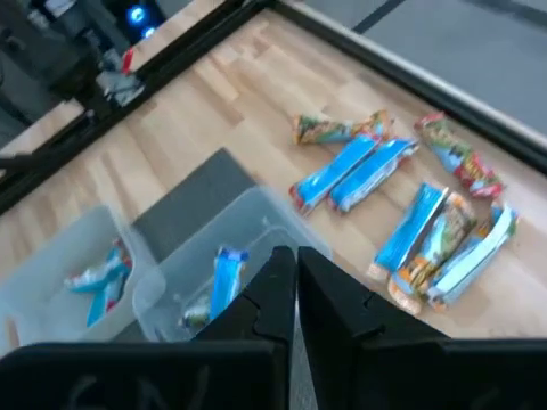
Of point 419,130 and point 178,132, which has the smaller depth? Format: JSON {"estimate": "point 419,130"}
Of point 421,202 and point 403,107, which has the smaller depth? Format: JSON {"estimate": "point 421,202"}
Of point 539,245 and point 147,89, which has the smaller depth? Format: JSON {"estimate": "point 539,245"}
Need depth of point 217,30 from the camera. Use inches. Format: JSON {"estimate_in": 27.7}
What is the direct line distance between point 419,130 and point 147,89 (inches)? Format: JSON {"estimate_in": 19.2}
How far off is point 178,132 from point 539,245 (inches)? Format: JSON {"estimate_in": 20.5}
